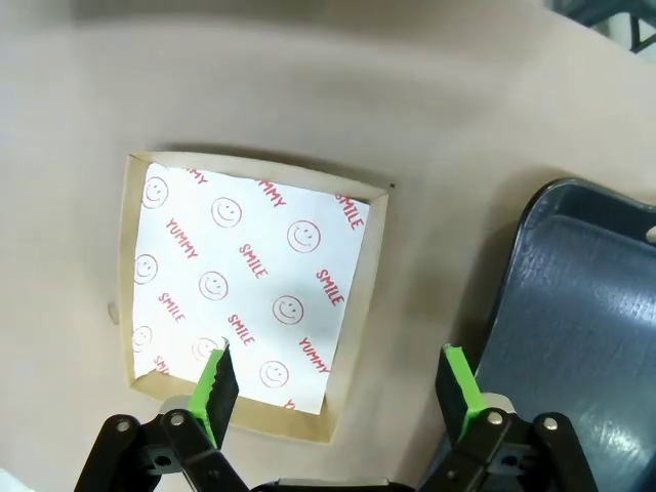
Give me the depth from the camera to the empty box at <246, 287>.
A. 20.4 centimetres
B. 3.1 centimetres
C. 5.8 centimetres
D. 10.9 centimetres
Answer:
A.
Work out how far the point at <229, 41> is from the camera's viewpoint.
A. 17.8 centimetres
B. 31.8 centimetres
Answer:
A.
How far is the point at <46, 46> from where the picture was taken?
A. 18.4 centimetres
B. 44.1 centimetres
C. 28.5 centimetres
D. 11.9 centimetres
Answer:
A.
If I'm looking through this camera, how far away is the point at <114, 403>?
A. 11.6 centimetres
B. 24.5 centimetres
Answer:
B.
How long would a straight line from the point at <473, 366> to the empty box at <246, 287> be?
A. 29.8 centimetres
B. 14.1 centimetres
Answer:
B.
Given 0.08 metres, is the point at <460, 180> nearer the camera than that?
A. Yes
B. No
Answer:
B.
